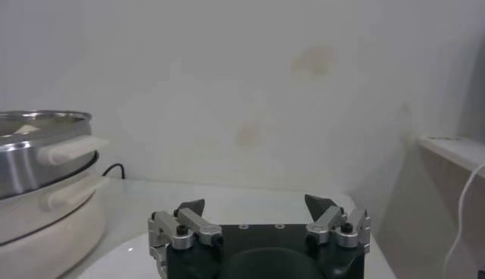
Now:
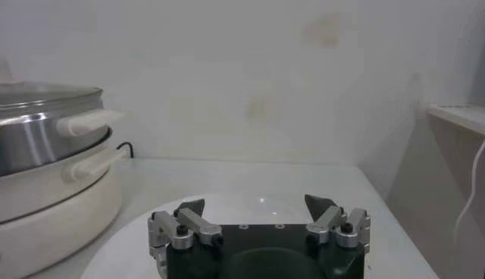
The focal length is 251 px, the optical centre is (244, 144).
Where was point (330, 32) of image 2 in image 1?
[321, 64]
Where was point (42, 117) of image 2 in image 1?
[27, 145]
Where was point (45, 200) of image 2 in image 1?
[22, 228]
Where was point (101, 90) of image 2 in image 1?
[89, 116]
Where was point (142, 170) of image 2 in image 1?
[132, 193]
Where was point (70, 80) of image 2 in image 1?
[66, 101]
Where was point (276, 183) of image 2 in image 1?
[265, 211]
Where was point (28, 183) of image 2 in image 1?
[4, 211]
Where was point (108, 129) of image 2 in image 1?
[95, 153]
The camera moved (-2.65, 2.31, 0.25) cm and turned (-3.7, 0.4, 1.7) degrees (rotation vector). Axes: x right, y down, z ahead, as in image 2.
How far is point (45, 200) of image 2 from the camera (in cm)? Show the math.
Match in image 1: (22, 228)
Lens distortion: small
Without the rotation = (22, 228) rotated by (3.7, -0.4, -1.7) degrees = (26, 217)
Parallax in x = 26 - 45 = -19 px
Pixels from centre = 26 - 244 = -218 px
Depth = (focal length * move right - pixels from centre * move ahead) / parallax = (251 * (-2.65) - (-218) * 0.25) / (-19) = (-665.15 - (-54.5)) / (-19) = -610.65 / (-19) = 32.1 cm
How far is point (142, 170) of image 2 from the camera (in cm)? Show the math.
Match in image 1: (132, 193)
Lens distortion: small
Without the rotation = (132, 193) rotated by (3.7, -0.4, -1.7) degrees = (132, 180)
Parallax in x = 132 - 142 = -10 px
Pixels from centre = 132 - 244 = -112 px
Depth = (focal length * move right - pixels from centre * move ahead) / parallax = (251 * (-2.65) - (-112) * 0.25) / (-10) = (-665.15 - (-28)) / (-10) = -637.15 / (-10) = 63.7 cm
